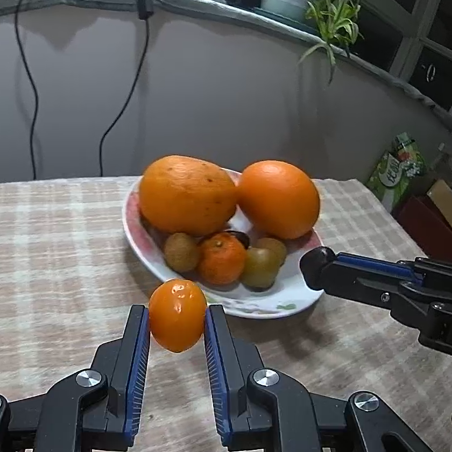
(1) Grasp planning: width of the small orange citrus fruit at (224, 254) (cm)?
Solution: roughly 3.3 cm
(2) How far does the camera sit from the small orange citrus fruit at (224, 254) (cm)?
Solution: roughly 23.1 cm
